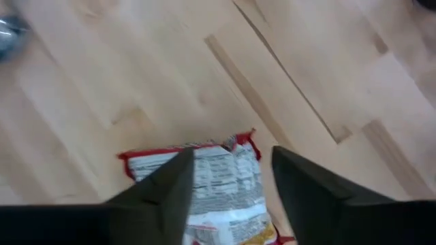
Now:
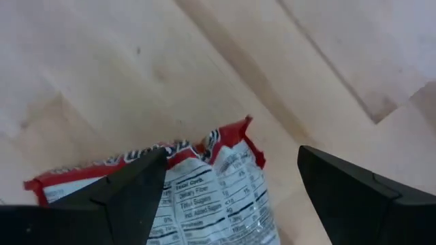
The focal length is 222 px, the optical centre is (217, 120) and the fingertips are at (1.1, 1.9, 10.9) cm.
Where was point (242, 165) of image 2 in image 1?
[248, 154]
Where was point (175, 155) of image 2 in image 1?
[208, 144]
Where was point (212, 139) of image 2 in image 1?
[231, 140]
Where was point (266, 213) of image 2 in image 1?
[258, 186]
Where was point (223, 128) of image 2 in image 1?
[238, 135]
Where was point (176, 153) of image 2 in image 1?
[209, 144]
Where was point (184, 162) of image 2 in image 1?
[213, 147]
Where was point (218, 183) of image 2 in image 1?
[233, 162]
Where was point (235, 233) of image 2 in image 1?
[239, 191]
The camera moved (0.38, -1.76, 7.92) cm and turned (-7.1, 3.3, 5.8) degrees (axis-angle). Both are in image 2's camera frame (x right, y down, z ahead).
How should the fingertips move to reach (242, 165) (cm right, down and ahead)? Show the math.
Match in image 1: (248, 154)
Lens distortion: small
With the camera's turn undone = (248, 154) rotated by (7.1, -3.3, -5.8) degrees = (237, 124)
Disparity in y = 124 − 165 = -41 px
Pixels from centre = 124 − 120 = 4 px
Depth = (focal length × move down − pixels from centre × move ahead) ÷ disparity = (222 × (-1.76) − 4 × 7.92) ÷ (-41) = (-390.72 − 31.68) ÷ (-41) = -422.4 ÷ (-41) = 10.3 cm
Right of the camera = (x − centre x) × depth ÷ focal length = (242 − 217) × 10.3 ÷ 222 = 1.2 cm
Down from the camera = (y − centre y) × depth ÷ focal length = (165 − 120) × 10.3 ÷ 222 = 2.1 cm
Offset = (right, down, depth) − fingertips = (1.2, 2.1, 10.3) − (1.1, 1.9, 10.9) = (0.1, 0.2, -0.6) cm
Between the fingers? yes
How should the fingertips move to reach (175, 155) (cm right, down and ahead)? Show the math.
Match in image 1: (208, 144)
Lens distortion: small
With the camera's turn undone = (208, 144) rotated by (7.1, -3.3, -5.8) degrees = (196, 118)
Disparity in y = 118 − 155 = -37 px
Pixels from centre = 118 − 120 = -2 px
Depth = (focal length × move down − pixels from centre × move ahead) ÷ disparity = (222 × (-1.76) − (-2) × 7.92) ÷ (-37) = (-390.72 − (-15.84)) ÷ (-37) = -374.88 ÷ (-37) = 10.1 cm
Right of the camera = (x − centre x) × depth ÷ focal length = (175 − 217) × 10.1 ÷ 222 = -1.9 cm
Down from the camera = (y − centre y) × depth ÷ focal length = (155 − 120) × 10.1 ÷ 222 = 1.6 cm
Offset = (right, down, depth) − fingertips = (-1.9, 1.6, 10.1) − (1.1, 1.9, 10.9) = (-3.0, -0.3, -0.8) cm
Between the fingers? maybe
